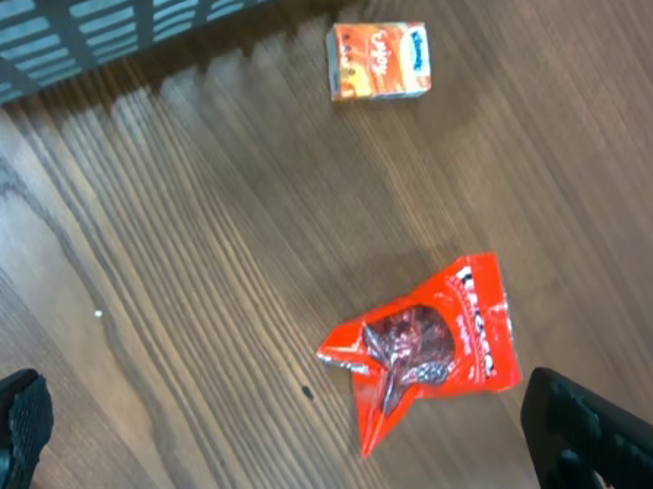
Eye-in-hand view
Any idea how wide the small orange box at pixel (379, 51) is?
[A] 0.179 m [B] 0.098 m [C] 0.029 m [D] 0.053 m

[D]

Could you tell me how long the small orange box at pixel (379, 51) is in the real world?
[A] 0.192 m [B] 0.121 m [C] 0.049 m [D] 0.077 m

[D]

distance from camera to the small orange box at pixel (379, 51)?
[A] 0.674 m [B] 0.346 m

[B]

